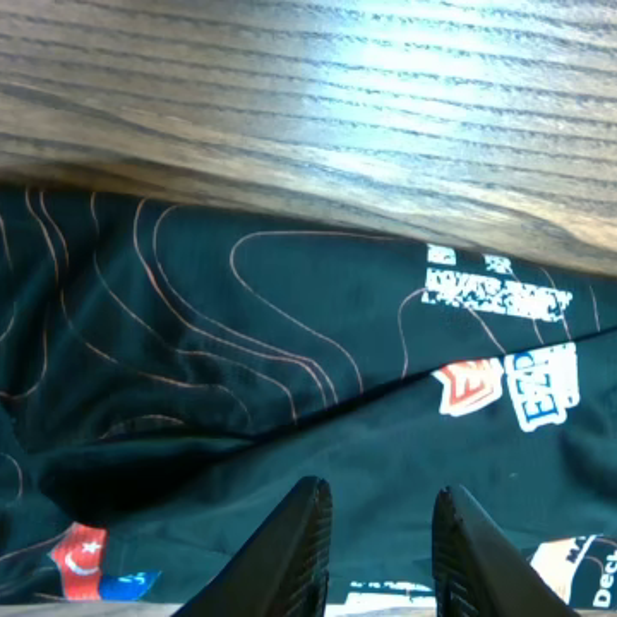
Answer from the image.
Check the distance from my fingertips to the dark garment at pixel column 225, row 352.
9.5 centimetres
